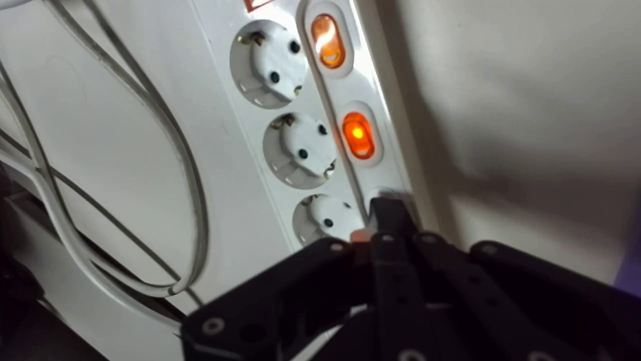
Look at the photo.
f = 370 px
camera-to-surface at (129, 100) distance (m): 0.260
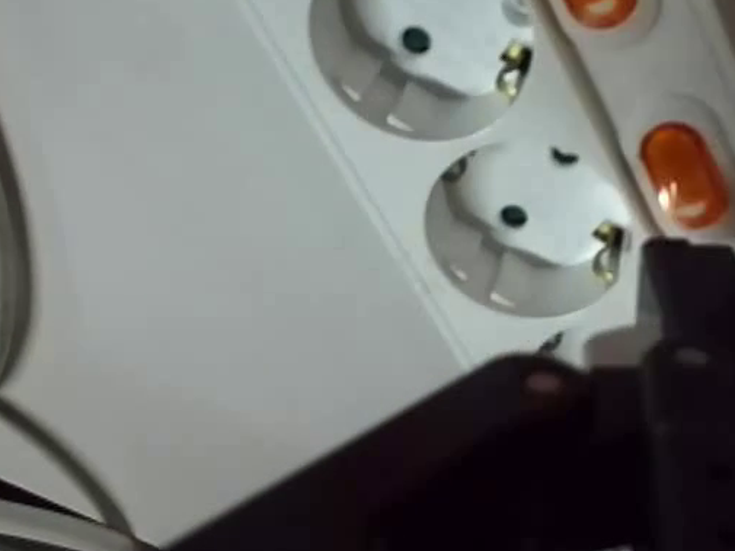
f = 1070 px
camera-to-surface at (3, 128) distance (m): 0.268
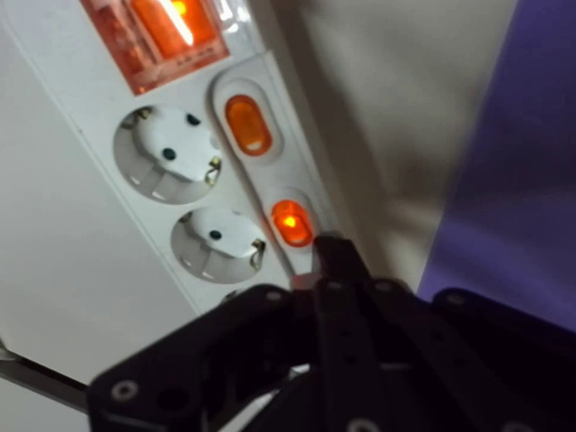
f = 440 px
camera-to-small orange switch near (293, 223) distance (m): 0.169
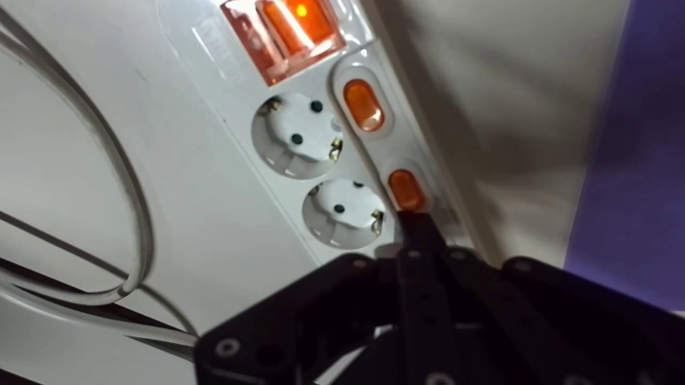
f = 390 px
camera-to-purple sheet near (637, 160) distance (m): 0.186
